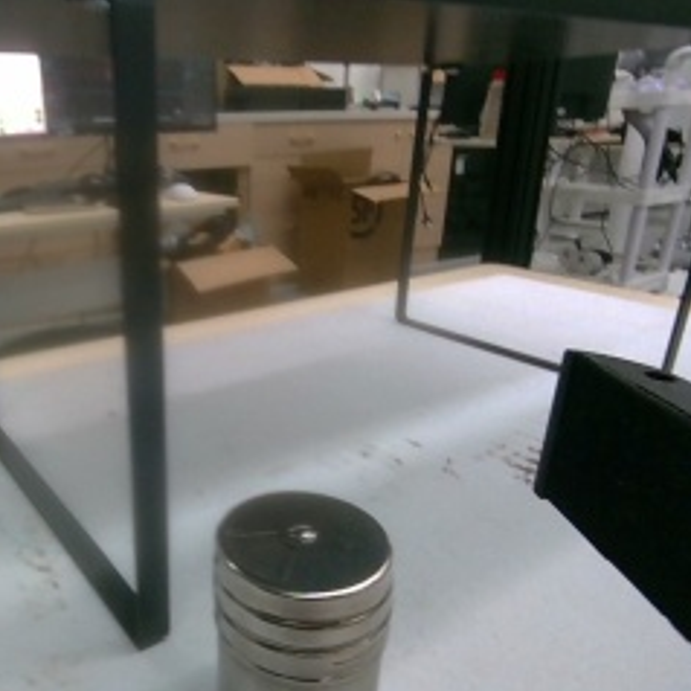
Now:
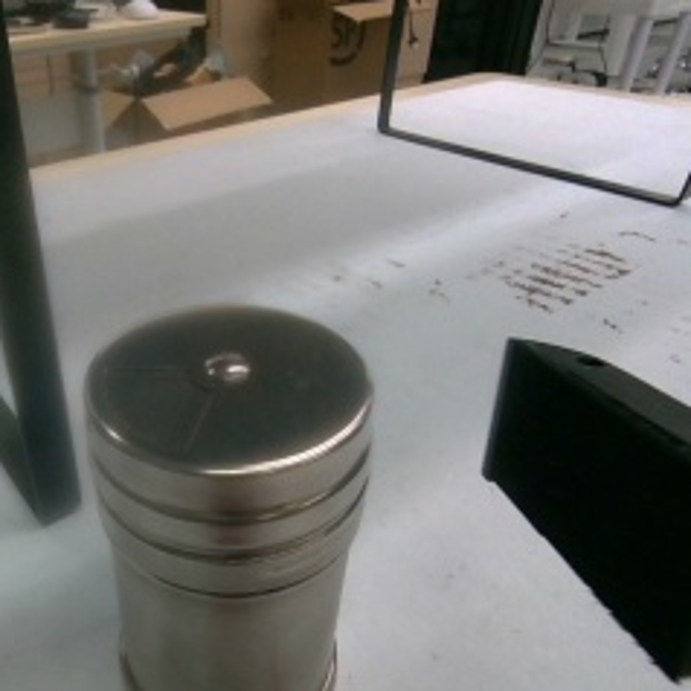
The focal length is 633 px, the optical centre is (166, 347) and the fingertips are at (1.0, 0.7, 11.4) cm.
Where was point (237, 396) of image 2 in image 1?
[310, 552]
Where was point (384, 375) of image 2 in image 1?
[405, 539]
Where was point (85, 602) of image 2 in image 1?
out of view
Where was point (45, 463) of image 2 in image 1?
[148, 601]
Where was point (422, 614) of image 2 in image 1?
out of view
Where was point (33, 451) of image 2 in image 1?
[143, 593]
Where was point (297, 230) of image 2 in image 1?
[330, 410]
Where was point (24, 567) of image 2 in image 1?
[126, 681]
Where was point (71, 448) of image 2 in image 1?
[168, 588]
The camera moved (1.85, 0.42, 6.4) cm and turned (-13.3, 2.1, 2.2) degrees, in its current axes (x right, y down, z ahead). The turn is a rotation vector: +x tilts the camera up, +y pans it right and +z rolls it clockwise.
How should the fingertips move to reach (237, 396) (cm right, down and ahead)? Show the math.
Match in image 1: (310, 552)
Lens distortion: small
Without the rotation = (310, 552) rotated by (13.3, -2.1, -2.2) degrees = (284, 393)
Parallax in x = 284 − 237 = 47 px
Pixels from centre = 284 − 166 = 118 px
Depth = (focal length × move right − pixels from centre × move ahead) / parallax = (633 × 1.85 − 118 × 6.4) / 47 = (1171.05 − 755.2) / 47 = 415.85 / 47 = 8.8 cm
Right of the camera = (x − centre x) × depth / focal length = (237 − 166) × 8.8 / 633 = 1.0 cm
Down from the camera = (y − centre y) × depth / focal length = (396 − 347) × 8.8 / 633 = 0.7 cm
Offset = (right, down, depth) − fingertips = (1.0, 0.7, 8.8) − (1.0, 0.7, 11.4) = (0.0, 0.0, -2.6) cm
Between the fingers? yes
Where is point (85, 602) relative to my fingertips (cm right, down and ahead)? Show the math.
Match in image 1: out of view, so can't triangulate
Estimated depth ≈ 15.0 cm
Right of the camera = (x − centre x) × depth / focal length = (85 − 166) × 15.0 / 633 = -1.9 cm
Down from the camera = (y − centre y) × depth / focal length = (602 − 347) × 15.0 / 633 = 6.0 cm
Offset = (right, down, depth) − fingertips = (-1.9, 6.0, 15.0) − (1.0, 0.7, 11.4) = (-2.9, 5.3, 3.6) cm
Between the fingers? no
